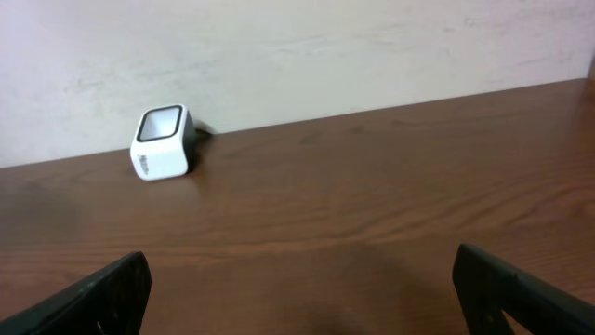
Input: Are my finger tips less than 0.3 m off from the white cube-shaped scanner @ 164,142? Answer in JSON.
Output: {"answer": false}
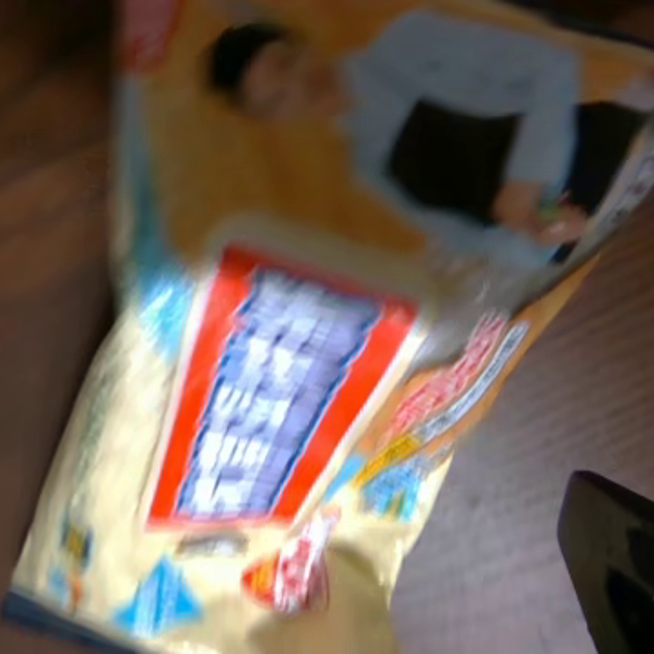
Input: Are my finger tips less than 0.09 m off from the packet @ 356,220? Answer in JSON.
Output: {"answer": true}
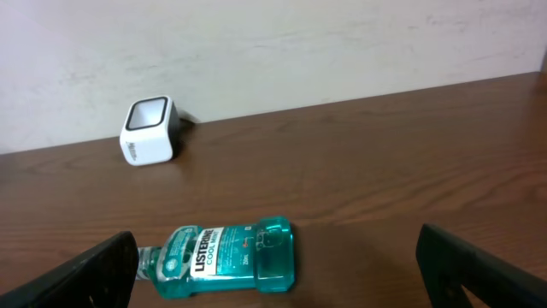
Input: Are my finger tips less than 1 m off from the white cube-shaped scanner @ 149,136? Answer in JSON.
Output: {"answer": true}
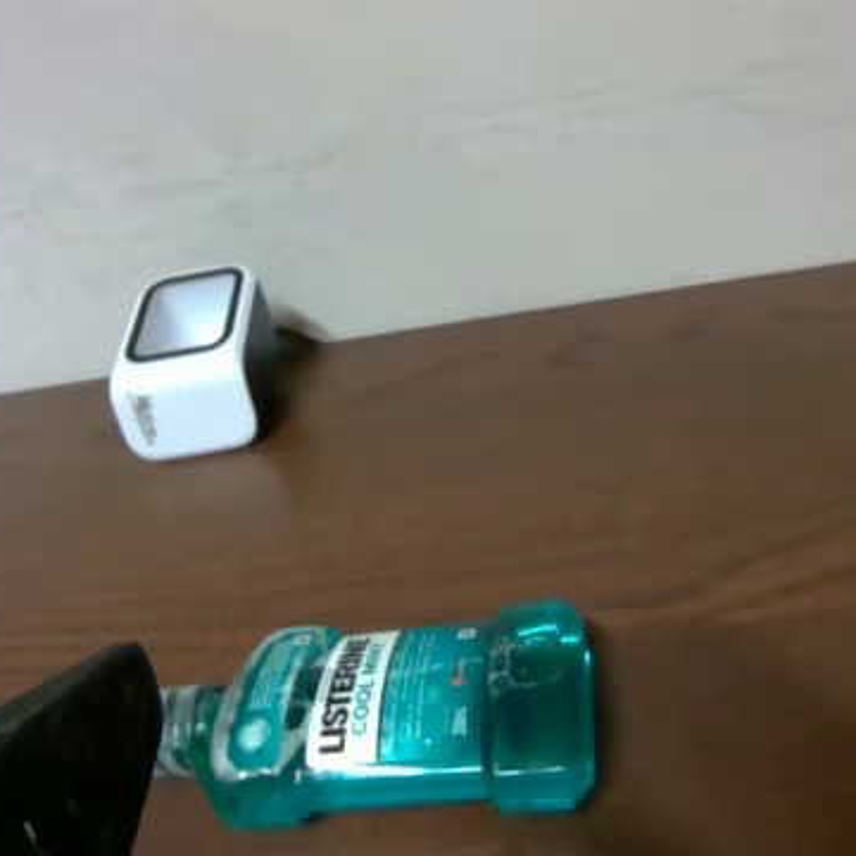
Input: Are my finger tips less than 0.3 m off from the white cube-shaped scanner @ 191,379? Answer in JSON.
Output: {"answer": false}
